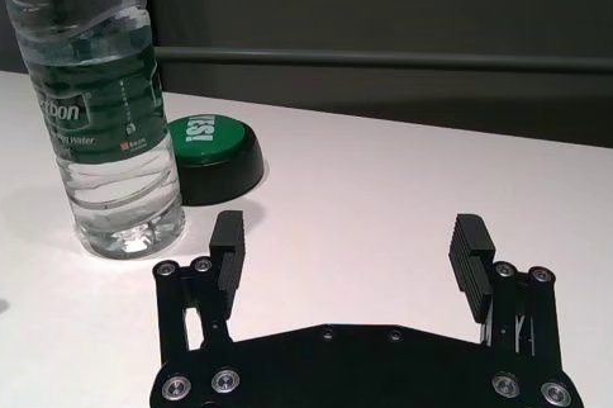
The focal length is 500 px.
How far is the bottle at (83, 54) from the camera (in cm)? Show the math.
Physical span ≈ 5.9 cm
Edge pixels: (27, 66), (151, 40)
Apparent span = √((151 - 27)² + (66 - 40)²) = 127 px
Depth = focal length · physical span / apparent span = 500 · 5.9 / 127 = 23.2 cm
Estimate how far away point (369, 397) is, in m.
0.099
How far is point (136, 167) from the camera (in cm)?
26.9
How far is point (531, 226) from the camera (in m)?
0.321
